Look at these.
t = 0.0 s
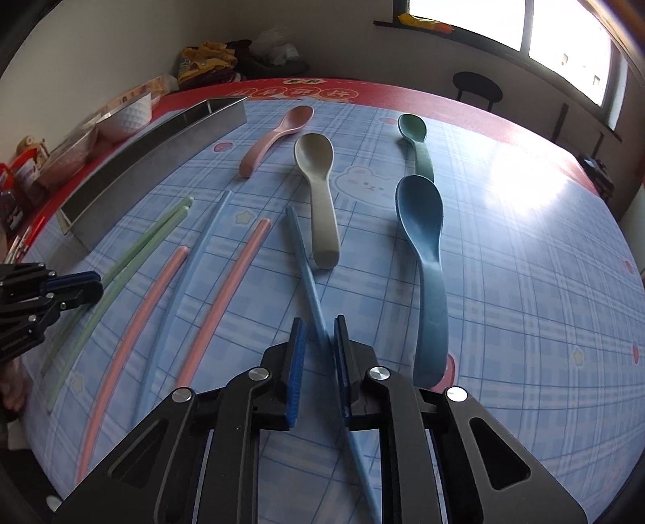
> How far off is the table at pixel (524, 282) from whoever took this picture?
I'd estimate 0.139 meters.
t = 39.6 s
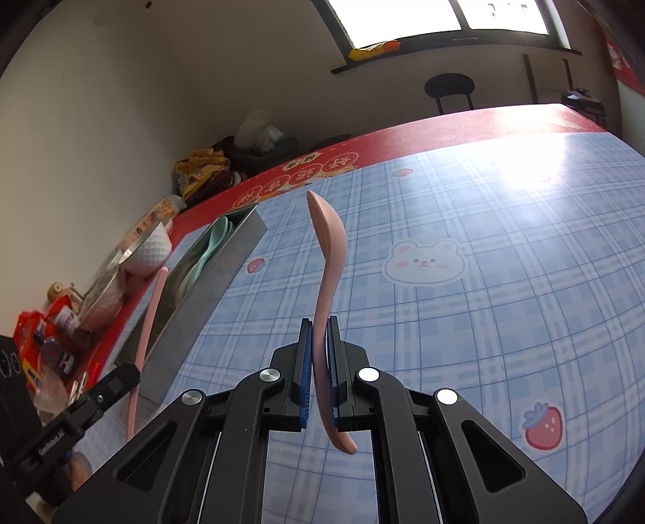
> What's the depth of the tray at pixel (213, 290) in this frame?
It's about 0.262 meters away.
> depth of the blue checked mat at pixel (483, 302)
The blue checked mat at pixel (483, 302) sits about 0.136 meters away.
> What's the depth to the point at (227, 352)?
Roughly 0.206 meters from the viewpoint.
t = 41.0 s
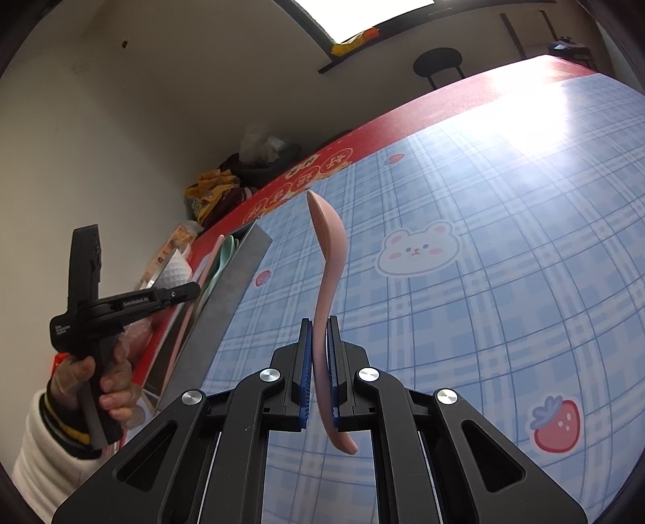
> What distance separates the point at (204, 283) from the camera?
0.321 meters.
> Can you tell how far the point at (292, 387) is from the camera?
About 0.076 meters from the camera.
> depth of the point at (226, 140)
The point at (226, 140) sits about 1.232 meters away.
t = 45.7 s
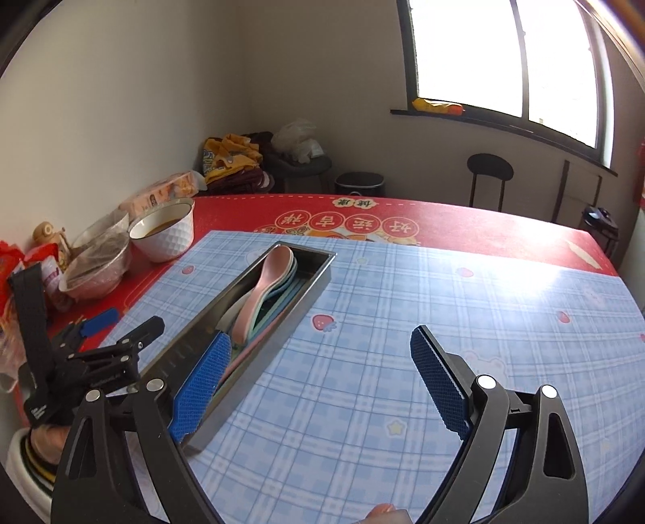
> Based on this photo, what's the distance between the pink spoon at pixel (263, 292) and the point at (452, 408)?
That's roughly 0.248 meters.
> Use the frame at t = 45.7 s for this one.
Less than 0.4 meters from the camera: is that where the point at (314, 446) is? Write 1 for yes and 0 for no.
1
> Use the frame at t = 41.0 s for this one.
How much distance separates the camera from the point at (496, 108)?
0.214 meters.
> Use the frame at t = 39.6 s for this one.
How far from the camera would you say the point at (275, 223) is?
Depth: 0.349 meters.
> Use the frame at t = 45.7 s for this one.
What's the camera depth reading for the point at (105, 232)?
0.418 meters from the camera.
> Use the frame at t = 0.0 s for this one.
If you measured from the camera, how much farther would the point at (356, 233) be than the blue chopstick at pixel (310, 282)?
Roughly 0.023 meters.
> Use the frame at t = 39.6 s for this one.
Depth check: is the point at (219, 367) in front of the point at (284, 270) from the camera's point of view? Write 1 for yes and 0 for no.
1
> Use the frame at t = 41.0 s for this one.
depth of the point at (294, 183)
0.487 meters, roughly.
